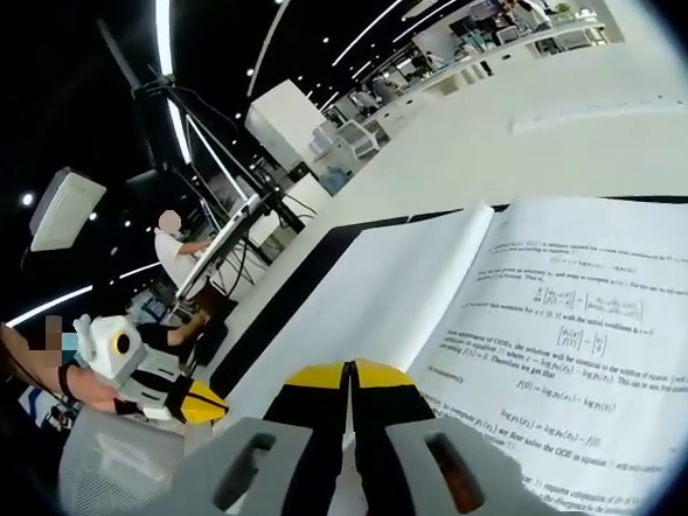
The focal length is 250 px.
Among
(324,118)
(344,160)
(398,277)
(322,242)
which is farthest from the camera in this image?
(324,118)

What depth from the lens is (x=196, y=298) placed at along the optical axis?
6.015 feet

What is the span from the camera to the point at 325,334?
194mm

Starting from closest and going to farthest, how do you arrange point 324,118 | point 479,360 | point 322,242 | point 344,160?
point 479,360, point 322,242, point 344,160, point 324,118

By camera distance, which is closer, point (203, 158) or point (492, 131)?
point (492, 131)

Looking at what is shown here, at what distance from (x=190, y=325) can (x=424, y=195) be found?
4.762ft

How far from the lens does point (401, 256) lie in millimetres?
199

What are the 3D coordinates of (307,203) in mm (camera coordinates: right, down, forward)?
(-287, -431, 1910)

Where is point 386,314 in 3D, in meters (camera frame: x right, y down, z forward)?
(0.028, 0.037, 0.157)

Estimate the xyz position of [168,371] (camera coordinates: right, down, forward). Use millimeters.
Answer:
(-207, 136, 214)

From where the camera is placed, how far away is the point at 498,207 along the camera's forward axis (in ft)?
0.525

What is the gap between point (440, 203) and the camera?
0.740 ft

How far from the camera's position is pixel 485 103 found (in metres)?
0.372

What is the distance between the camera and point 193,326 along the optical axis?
1.208 metres

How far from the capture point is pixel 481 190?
0.191 meters

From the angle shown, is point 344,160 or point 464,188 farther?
point 344,160

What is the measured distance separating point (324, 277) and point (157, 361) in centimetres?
24.2

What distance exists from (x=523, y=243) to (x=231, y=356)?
1.181 ft

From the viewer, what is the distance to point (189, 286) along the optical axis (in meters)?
0.412

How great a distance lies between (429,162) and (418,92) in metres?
2.334

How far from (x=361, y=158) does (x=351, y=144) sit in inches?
9.78

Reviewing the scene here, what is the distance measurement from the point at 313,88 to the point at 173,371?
5.570m

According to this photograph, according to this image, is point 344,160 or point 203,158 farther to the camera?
point 344,160
